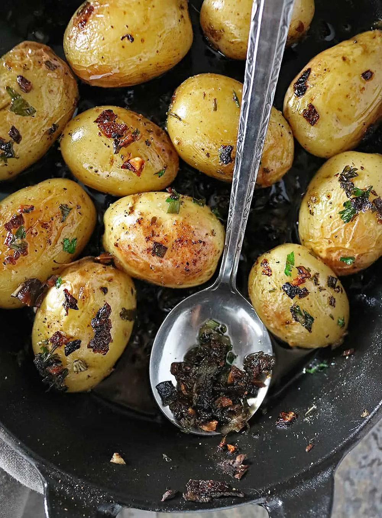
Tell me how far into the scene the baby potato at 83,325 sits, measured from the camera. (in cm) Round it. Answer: 26cm
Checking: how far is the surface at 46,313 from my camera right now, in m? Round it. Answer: 0.26m
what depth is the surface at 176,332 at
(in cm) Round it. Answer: 28cm
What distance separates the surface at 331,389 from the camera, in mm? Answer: 277mm
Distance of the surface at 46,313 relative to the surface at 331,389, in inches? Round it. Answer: 4in
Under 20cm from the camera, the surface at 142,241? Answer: no
